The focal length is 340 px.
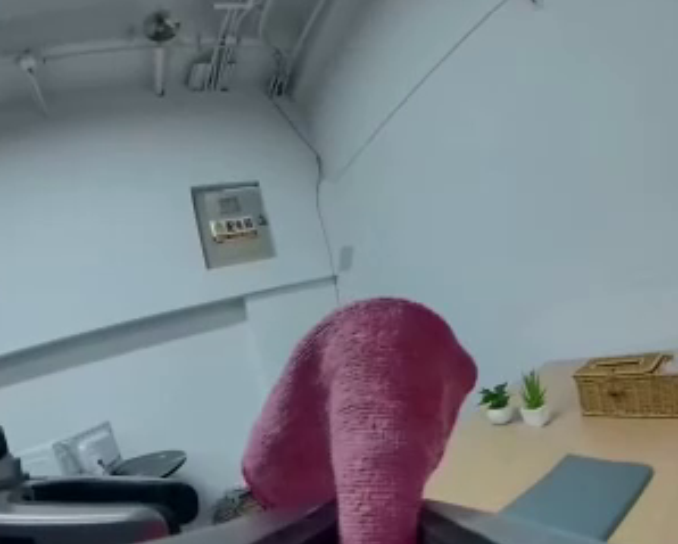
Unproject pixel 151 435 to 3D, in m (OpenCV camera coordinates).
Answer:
(-1.164, 0.951, 1.802)

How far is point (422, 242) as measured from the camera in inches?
71.73

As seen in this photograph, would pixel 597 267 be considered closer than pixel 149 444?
Yes

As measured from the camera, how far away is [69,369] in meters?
1.712

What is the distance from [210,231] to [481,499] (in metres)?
2.235

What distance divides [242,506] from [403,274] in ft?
5.378

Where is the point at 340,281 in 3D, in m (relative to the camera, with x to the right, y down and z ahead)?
(0.007, 0.066, 2.566)

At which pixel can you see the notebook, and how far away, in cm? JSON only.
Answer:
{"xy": [576, 499], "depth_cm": 33.7}

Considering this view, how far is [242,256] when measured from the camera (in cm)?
232.9

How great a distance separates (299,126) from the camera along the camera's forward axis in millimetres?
2814

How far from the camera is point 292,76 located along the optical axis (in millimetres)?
2687

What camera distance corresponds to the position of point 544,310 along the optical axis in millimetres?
1212

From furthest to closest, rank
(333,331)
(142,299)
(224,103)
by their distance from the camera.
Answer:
(224,103) > (142,299) > (333,331)

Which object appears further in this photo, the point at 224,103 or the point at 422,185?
the point at 224,103

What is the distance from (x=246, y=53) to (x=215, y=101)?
0.435m

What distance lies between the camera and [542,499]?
14.63 inches

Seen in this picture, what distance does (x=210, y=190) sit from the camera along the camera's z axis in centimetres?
235.8

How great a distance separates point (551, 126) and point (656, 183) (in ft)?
1.402
